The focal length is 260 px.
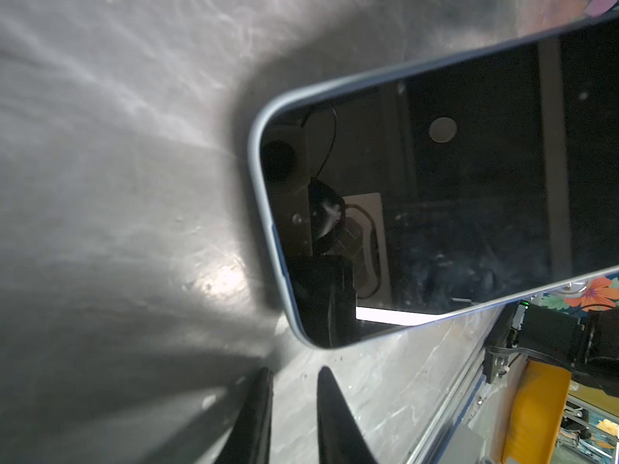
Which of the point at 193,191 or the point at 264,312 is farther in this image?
the point at 264,312

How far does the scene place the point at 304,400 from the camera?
0.376ft

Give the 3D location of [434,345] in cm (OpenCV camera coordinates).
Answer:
(10.2, 8.7, 21.6)

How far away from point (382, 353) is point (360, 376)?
21 mm

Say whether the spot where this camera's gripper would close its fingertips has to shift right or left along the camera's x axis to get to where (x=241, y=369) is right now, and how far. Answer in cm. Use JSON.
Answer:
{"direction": "left", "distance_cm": 1.8}

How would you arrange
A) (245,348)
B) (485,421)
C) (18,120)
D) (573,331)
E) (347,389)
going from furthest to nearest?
(485,421) > (573,331) > (347,389) > (245,348) > (18,120)

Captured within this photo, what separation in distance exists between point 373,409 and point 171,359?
14.0cm

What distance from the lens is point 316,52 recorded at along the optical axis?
0.083 meters

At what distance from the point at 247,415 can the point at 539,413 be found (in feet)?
2.372

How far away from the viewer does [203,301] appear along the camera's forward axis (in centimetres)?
7.4

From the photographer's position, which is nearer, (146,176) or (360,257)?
(146,176)

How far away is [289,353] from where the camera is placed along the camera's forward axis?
103 millimetres

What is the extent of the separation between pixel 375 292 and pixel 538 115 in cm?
7.3

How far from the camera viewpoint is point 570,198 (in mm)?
91

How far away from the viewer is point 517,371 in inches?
20.74

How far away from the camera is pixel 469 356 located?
299 millimetres

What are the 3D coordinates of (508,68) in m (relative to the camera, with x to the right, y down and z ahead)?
(0.060, -0.046, 0.082)

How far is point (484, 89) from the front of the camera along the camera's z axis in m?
0.082

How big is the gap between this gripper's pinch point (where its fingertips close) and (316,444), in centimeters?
5.7

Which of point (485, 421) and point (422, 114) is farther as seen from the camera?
point (485, 421)

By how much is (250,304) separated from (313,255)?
27 mm

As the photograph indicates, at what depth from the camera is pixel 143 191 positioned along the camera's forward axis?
5.9cm

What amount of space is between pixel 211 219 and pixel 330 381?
6.0 centimetres

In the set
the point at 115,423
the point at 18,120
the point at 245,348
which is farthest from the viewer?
the point at 245,348

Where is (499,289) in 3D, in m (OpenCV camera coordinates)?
(0.068, 0.019, 0.096)

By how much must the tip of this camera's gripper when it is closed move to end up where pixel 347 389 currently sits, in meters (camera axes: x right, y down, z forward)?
(0.026, 0.027, 0.044)

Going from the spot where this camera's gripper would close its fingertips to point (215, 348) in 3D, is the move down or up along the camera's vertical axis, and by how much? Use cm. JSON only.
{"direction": "up", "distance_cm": 1.7}
